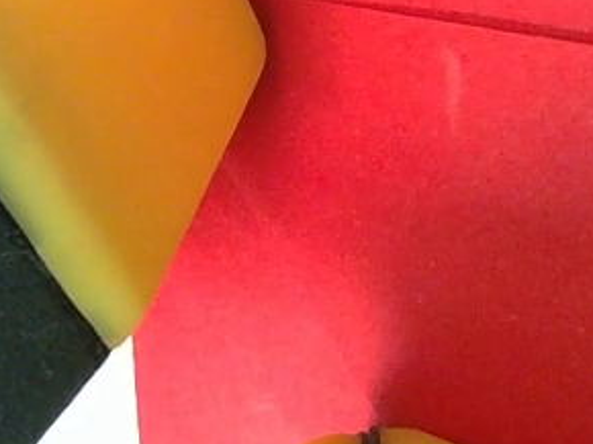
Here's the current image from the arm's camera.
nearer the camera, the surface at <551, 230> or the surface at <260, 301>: surface at <551, 230>
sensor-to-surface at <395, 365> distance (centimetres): 9
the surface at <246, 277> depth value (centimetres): 11
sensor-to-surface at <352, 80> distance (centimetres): 9
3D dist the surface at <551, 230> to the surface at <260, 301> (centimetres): 4
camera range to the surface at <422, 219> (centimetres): 9
